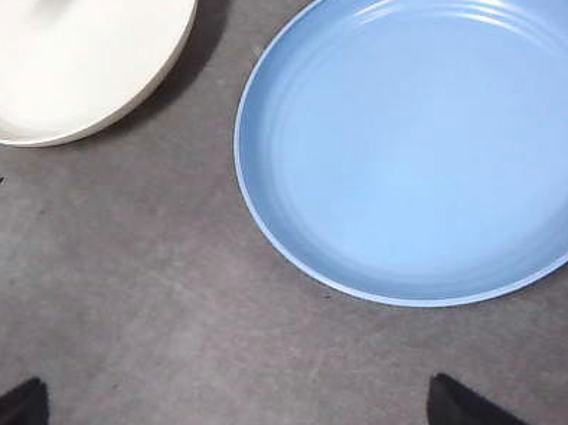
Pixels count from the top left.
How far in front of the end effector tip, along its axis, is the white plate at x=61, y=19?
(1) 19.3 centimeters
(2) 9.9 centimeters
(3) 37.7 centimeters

3

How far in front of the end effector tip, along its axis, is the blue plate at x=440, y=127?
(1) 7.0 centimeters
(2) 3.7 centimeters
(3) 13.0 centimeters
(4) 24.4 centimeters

4

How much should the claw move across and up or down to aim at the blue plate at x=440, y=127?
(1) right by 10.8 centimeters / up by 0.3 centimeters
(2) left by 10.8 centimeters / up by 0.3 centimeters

1

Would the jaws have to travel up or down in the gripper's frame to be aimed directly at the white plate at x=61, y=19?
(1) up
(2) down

1

